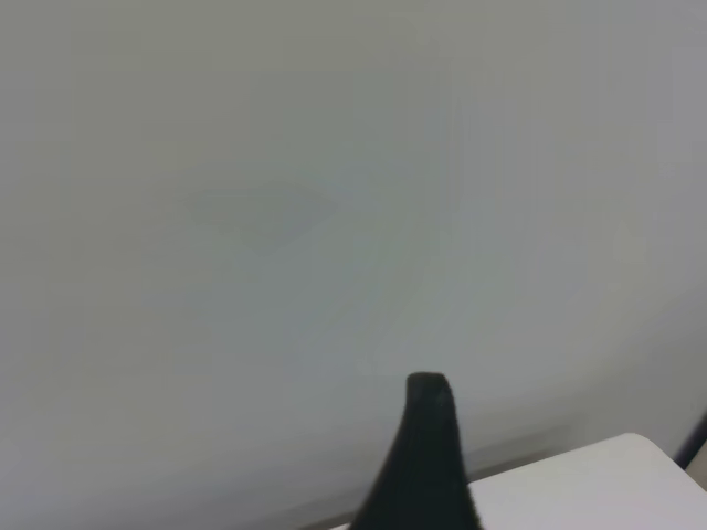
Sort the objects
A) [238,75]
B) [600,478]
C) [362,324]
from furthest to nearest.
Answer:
[600,478], [362,324], [238,75]

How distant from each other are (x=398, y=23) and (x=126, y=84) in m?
0.157

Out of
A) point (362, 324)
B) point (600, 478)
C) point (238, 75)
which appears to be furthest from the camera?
point (600, 478)

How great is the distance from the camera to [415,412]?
0.109m

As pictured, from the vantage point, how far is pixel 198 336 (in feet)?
1.565

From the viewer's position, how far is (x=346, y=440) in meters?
0.626

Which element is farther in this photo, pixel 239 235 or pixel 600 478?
pixel 600 478

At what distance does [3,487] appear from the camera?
0.490 m

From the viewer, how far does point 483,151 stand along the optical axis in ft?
1.584

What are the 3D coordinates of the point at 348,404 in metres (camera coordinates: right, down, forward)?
(-0.011, 0.116, 0.597)

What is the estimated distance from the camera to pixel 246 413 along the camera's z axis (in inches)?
21.56

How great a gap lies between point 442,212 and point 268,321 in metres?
0.152

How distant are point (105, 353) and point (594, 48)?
391 mm

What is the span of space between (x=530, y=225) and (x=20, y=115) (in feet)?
1.231

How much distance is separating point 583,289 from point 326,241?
285mm

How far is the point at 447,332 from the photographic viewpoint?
1.942 feet

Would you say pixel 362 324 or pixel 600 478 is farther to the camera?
pixel 600 478

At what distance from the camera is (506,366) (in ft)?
2.165

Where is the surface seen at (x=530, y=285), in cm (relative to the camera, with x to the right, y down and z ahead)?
(15.0, 1.1, 59.9)

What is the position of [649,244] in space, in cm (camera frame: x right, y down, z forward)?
(26.7, -2.7, 63.3)

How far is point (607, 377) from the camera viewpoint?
0.750 m

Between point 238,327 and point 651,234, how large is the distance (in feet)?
1.269

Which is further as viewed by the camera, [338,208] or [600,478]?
[600,478]
